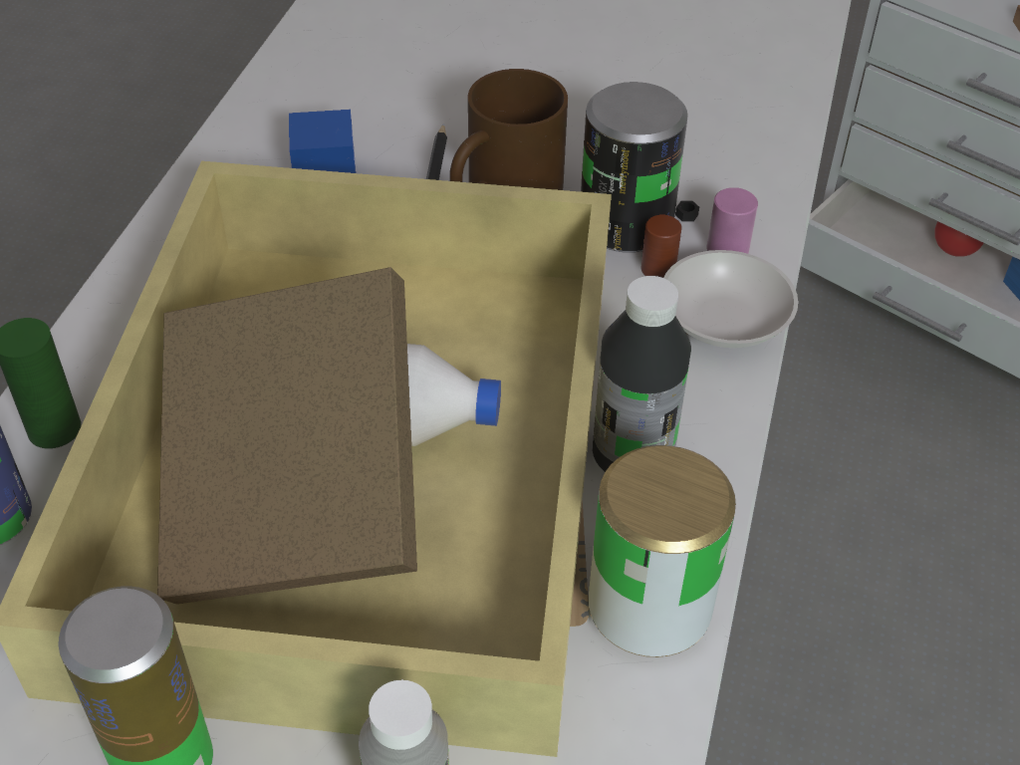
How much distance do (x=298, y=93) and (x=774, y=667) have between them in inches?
40.85

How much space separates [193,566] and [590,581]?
23.1cm

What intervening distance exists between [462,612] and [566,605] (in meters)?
0.10

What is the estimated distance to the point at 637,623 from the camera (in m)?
0.74

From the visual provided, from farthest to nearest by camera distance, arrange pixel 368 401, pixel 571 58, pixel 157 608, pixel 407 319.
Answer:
pixel 571 58 → pixel 407 319 → pixel 368 401 → pixel 157 608

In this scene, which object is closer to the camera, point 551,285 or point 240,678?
point 240,678

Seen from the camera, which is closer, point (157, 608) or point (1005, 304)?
point (157, 608)

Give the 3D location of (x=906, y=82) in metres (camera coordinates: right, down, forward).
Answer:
(0.594, -0.450, 1.968)

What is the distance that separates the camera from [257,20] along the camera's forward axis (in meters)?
2.85

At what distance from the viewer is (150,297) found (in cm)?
86.0

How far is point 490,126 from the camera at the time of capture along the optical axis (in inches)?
38.82

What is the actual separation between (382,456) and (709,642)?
8.72 inches

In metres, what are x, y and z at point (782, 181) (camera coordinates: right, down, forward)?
(0.222, -0.164, 1.073)

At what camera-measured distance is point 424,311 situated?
3.145 ft

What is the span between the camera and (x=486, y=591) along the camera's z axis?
792 mm

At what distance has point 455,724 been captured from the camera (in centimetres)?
70.8

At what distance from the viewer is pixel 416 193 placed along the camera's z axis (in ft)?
3.09
